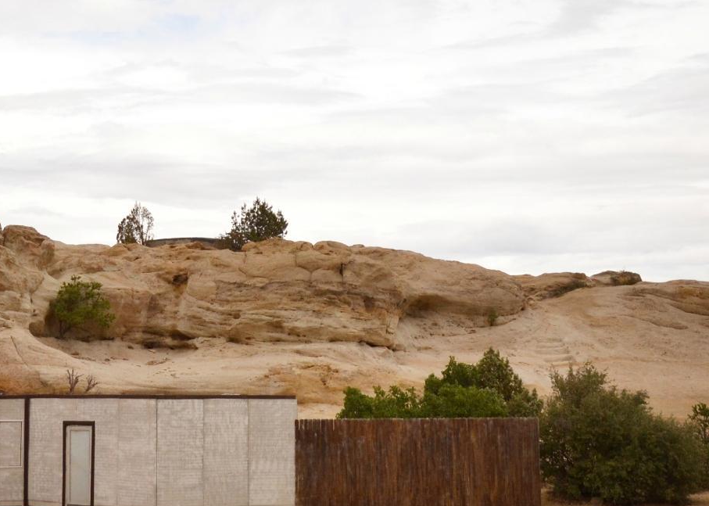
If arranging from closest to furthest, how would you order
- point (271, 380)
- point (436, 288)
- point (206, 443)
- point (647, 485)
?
point (206, 443) < point (647, 485) < point (271, 380) < point (436, 288)

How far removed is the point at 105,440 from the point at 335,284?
3315cm

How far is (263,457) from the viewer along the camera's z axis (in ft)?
66.4

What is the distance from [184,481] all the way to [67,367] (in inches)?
748

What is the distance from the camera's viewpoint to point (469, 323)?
5734cm

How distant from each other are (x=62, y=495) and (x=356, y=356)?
2907 cm

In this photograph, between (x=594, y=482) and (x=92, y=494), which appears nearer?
(x=92, y=494)

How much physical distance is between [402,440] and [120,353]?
91.0ft

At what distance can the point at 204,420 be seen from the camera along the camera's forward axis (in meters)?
19.9

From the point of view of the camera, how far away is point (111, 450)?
65.9 feet

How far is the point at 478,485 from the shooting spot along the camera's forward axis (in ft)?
75.5

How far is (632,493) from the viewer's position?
24.3 meters

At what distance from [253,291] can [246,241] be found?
16629mm

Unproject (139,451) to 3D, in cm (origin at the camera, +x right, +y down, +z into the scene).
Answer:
(-370, 342, 1977)

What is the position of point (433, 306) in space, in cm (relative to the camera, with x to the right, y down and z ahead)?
(376, 256, 5759)

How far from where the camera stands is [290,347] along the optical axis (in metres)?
49.1

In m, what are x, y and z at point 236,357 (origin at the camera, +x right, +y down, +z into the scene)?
(-4.87, 4.27, 47.41)

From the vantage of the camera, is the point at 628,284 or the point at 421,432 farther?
the point at 628,284

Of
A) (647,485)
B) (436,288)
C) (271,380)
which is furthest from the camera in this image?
(436,288)

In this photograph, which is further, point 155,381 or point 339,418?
point 155,381

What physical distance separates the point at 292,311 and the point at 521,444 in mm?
28168

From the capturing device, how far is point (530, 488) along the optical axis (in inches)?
942

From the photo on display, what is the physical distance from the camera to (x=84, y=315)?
46.2m
